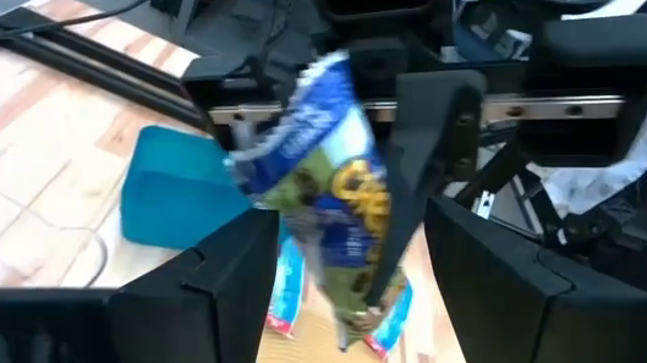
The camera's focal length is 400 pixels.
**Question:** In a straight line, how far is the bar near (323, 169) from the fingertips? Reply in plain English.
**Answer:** The distance from the fingertips to the bar near (323, 169) is 2.2 cm.

